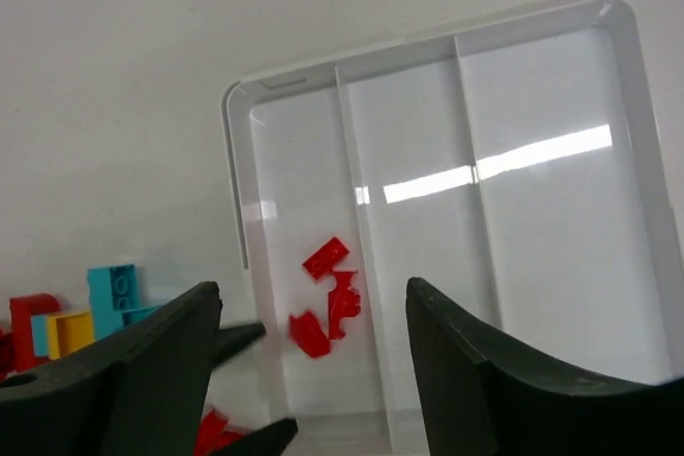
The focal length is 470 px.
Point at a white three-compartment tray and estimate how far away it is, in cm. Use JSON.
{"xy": [481, 160], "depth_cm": 32.2}
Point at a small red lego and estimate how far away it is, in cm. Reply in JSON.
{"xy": [333, 252], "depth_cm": 33.4}
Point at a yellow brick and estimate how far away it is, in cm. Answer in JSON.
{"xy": [69, 329], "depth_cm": 34.4}
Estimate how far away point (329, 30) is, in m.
0.353
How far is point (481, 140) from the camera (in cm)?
32.2
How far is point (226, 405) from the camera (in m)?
0.373
